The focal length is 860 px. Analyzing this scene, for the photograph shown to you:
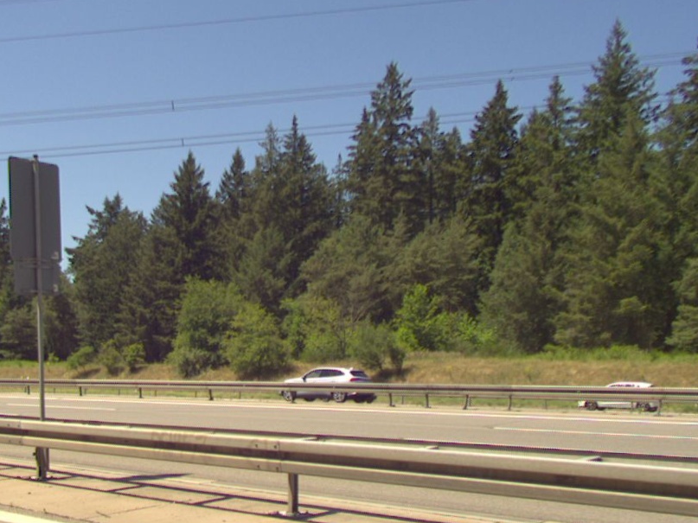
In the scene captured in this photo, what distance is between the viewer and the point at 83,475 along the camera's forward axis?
10.8 meters

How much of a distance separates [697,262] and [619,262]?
5.26m

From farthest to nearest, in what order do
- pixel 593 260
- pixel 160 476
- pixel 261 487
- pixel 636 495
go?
pixel 593 260 > pixel 160 476 > pixel 261 487 > pixel 636 495

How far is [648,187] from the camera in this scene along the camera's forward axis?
253 ft

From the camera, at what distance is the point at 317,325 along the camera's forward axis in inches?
3143

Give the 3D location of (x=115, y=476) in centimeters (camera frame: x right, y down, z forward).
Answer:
(-296, 266, 1054)

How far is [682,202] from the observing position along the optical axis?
251 feet

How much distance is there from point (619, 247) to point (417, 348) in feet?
57.6

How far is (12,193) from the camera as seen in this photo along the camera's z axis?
10200mm

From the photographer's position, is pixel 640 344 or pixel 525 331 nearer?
pixel 640 344

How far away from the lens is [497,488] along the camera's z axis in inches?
263

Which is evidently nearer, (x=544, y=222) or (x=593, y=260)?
(x=593, y=260)

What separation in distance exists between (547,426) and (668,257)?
192 feet

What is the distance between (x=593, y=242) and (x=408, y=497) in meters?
69.6

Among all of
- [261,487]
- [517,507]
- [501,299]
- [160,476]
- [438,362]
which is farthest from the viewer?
[501,299]

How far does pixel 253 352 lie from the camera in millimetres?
75471

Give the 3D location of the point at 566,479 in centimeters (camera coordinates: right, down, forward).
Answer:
(151, 152, 648)

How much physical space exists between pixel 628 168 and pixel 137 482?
2937 inches

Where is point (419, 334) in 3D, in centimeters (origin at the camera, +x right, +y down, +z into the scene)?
(608, 671, 8245)

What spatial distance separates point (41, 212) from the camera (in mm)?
10548

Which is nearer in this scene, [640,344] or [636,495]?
[636,495]

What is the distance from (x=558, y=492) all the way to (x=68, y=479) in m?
6.26

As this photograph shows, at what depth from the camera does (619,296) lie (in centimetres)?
7473
